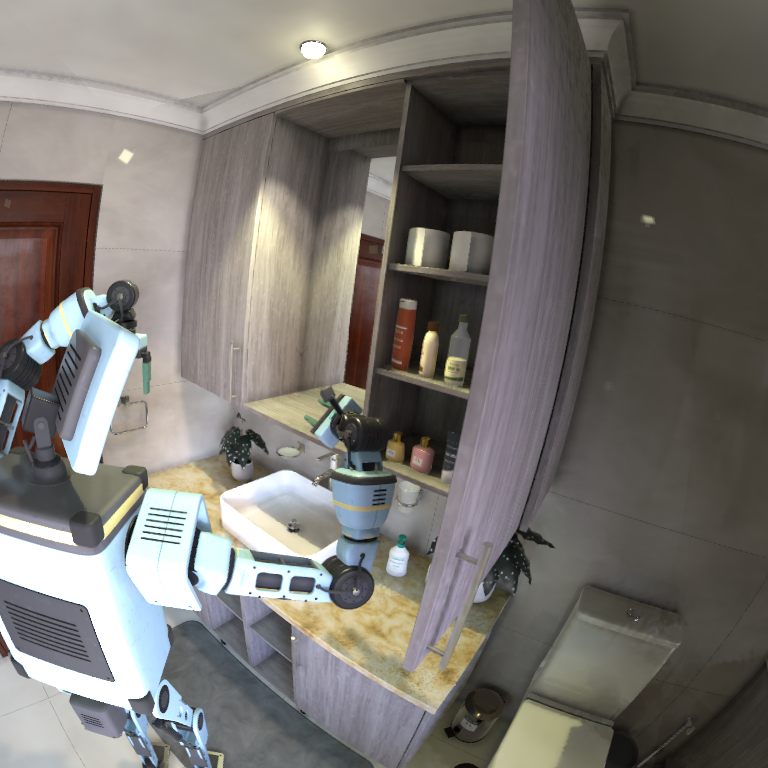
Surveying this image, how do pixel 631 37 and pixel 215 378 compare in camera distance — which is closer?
pixel 631 37

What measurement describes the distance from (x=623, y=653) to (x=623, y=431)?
27.76 inches

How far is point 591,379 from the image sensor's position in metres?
1.01

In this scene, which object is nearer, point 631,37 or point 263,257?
point 631,37

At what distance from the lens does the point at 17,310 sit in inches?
38.44

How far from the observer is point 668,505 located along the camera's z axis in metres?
0.90

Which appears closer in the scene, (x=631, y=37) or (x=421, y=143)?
(x=631, y=37)

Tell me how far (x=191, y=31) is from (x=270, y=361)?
119.5 centimetres

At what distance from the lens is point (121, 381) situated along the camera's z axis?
1.542ft

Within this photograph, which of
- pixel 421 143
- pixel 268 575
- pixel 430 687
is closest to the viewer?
pixel 268 575

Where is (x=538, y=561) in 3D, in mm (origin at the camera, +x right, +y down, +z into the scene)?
(518, 595, 1159)

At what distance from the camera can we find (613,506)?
1004 millimetres

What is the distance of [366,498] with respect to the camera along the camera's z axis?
0.70m

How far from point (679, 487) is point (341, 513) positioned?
0.94 meters

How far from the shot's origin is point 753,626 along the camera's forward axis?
2.317ft

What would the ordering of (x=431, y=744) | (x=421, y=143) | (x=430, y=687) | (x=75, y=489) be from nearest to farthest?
(x=75, y=489)
(x=430, y=687)
(x=421, y=143)
(x=431, y=744)

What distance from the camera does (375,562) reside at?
1339mm

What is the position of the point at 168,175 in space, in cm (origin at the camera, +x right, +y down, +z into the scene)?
(-91.3, -88.3, 133.2)

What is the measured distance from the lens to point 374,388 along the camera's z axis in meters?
1.08

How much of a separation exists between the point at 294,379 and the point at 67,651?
50.74 inches

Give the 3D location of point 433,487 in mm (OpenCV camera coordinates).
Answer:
(129, 270, 997)

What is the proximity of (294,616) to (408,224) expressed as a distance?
1188mm

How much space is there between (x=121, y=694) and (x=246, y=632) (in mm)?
911
